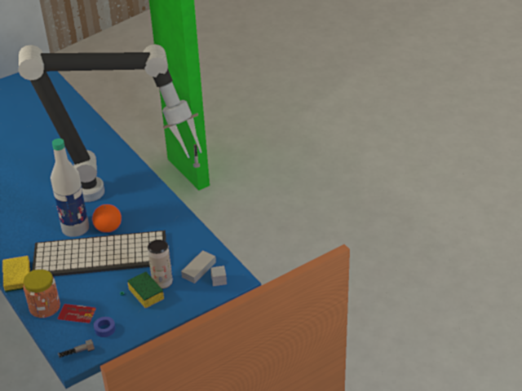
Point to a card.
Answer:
(77, 313)

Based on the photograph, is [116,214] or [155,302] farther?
[116,214]

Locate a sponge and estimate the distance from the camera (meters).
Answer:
(15, 273), 2.593 meters

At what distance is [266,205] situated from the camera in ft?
13.68

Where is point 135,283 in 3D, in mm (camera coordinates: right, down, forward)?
(-323, 228, 2536)

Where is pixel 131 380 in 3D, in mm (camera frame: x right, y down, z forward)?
(-253, 363, 1924)

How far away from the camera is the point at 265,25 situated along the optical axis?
17.399 ft

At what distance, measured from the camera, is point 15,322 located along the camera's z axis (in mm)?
3702

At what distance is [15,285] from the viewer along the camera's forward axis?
8.417 feet

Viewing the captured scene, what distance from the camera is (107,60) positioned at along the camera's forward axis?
2652 millimetres

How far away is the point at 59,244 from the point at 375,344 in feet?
4.48

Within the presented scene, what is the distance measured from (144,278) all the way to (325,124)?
2.21 metres

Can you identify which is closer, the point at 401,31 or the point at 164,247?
the point at 164,247

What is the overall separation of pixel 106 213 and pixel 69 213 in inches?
3.89

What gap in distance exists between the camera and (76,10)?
513.2 cm

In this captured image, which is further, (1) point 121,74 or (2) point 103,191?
(1) point 121,74

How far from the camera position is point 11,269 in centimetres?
260.5

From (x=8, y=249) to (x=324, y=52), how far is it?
273.5 cm

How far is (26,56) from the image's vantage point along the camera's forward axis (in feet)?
8.30
